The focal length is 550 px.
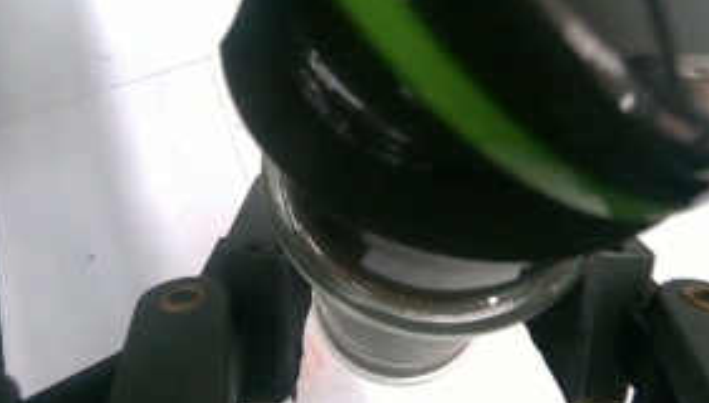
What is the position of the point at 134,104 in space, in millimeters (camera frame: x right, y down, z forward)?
(-102, -45, 253)

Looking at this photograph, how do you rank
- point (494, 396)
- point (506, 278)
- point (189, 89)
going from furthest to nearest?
point (189, 89)
point (494, 396)
point (506, 278)

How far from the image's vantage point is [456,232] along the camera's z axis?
0.170ft

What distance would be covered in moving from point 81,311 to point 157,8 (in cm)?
15.1

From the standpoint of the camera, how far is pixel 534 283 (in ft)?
0.237

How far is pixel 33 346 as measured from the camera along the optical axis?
0.214 m

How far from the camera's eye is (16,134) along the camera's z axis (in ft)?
0.814

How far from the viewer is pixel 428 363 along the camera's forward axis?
0.392ft

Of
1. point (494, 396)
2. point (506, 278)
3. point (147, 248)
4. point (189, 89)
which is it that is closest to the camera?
point (506, 278)

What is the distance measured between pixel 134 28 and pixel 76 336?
0.486ft

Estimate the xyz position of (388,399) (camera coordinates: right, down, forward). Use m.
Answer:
(0.013, 0.072, 0.204)

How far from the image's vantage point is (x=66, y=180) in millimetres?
240

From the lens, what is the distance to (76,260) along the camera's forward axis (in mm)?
226

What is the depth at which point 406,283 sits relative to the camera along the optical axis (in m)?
0.071

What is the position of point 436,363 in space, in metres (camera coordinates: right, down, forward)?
(0.018, 0.035, 0.121)

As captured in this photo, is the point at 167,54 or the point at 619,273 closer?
the point at 619,273

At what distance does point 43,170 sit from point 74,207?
25mm

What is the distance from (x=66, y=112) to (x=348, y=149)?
0.243 metres

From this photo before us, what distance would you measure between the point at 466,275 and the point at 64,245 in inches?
8.27

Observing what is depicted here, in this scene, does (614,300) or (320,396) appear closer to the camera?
(614,300)

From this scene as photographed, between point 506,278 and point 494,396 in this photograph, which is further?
point 494,396

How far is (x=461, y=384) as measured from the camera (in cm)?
20.5

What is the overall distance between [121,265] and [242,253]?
16.8 centimetres
